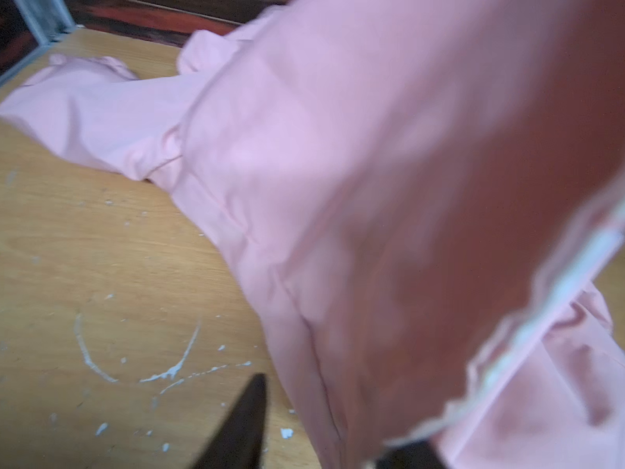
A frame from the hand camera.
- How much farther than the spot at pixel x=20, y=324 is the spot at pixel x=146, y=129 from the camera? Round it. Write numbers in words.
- Seven centimetres
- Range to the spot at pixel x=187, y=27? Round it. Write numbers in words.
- Forty-six centimetres
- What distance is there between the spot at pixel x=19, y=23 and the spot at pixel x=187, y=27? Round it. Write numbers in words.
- Twenty-six centimetres
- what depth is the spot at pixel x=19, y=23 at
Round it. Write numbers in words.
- Forty-four centimetres
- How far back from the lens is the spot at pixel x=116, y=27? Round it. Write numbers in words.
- Forty-eight centimetres
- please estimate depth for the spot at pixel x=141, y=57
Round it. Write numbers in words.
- Forty-two centimetres
